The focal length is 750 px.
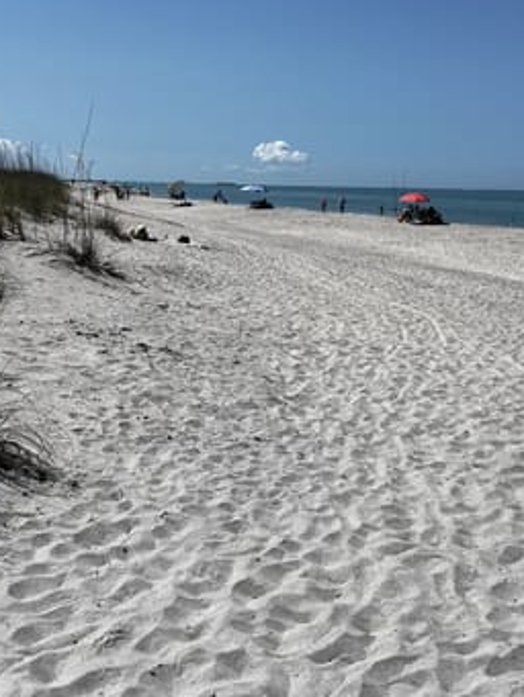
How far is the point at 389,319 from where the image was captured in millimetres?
11217

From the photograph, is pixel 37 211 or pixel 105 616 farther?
pixel 37 211

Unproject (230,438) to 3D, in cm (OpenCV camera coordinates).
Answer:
(-24, 65, 578)

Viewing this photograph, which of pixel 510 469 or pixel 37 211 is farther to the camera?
pixel 37 211

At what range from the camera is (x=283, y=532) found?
14.3 feet

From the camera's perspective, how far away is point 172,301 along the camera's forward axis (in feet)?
34.8

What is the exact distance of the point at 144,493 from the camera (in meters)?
4.63

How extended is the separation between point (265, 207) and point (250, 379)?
48.0 m

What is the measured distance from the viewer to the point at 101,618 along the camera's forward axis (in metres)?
3.38

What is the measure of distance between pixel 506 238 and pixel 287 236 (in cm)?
1018

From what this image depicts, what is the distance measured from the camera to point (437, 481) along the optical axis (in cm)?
524

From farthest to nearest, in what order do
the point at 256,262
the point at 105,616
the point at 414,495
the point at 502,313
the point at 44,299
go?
the point at 256,262 > the point at 502,313 > the point at 44,299 > the point at 414,495 > the point at 105,616

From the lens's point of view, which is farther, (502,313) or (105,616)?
(502,313)

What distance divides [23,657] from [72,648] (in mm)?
187

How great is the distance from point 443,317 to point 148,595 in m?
8.93

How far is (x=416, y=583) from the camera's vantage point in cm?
393

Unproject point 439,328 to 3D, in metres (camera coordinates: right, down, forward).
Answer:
(2.53, -0.32, 10.82)

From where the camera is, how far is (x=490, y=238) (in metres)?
32.9

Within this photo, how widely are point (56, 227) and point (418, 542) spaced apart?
1167 centimetres

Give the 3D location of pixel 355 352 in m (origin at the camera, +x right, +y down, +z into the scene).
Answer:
(1.10, 0.02, 8.95)

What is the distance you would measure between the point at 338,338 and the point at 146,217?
894 inches

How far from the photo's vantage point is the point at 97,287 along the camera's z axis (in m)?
10.3

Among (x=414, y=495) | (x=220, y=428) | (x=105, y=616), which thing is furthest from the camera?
(x=220, y=428)
